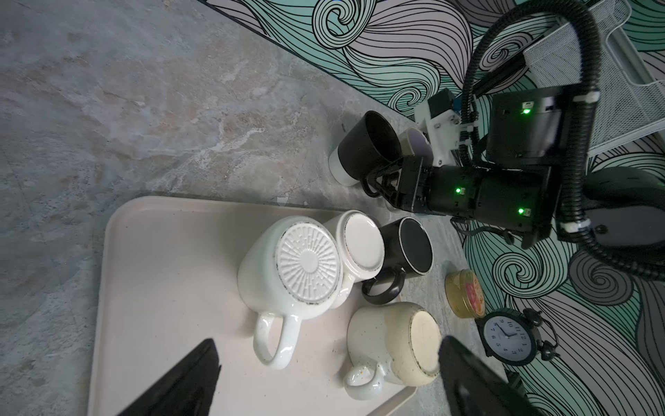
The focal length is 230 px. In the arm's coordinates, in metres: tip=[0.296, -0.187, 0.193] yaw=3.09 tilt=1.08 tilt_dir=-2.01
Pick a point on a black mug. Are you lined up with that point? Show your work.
Black mug: at (409, 256)
Spot straight below the gripper: (212, 349)
Error right in the picture ≈ 0.201 m
Error up in the picture ≈ 0.101 m
Picture right, in the arm's axes = (cos(yaw), sin(yaw)) = (cos(3.09), sin(3.09)) = (-0.999, 0.052)
Picture up, in the arm's axes = (-sin(yaw), cos(yaw)) = (-0.052, -0.999)
Move = error right × picture right + error up × picture up = 0.201 × (-0.999, 0.052) + 0.101 × (-0.052, -0.999) = (-0.206, -0.090) m
Goal = tip + move = (0.296, -0.187) + (-0.206, -0.090) = (0.090, -0.277) m
Length of the move = √((-0.206)² + (-0.090)²) = 0.225 m
Lined up (within 0.02 m)? 0.225 ≥ 0.02, so no
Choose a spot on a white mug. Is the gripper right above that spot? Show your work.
White mug: at (289, 273)
Spot straight below the gripper: (212, 349)
Error right in the picture ≈ 0.030 m
Error up in the picture ≈ 0.055 m
Picture right, in the arm's axes = (cos(yaw), sin(yaw)) = (cos(3.09), sin(3.09)) = (-0.999, 0.052)
Picture up, in the arm's axes = (-sin(yaw), cos(yaw)) = (-0.052, -0.999)
Move = error right × picture right + error up × picture up = 0.030 × (-0.999, 0.052) + 0.055 × (-0.052, -0.999) = (-0.033, -0.053) m
Goal = tip + move = (0.296, -0.187) + (-0.033, -0.053) = (0.263, -0.240) m
Length of the move = √((-0.033)² + (-0.053)²) = 0.062 m
Lined up (within 0.02 m)? 0.062 ≥ 0.02, so no
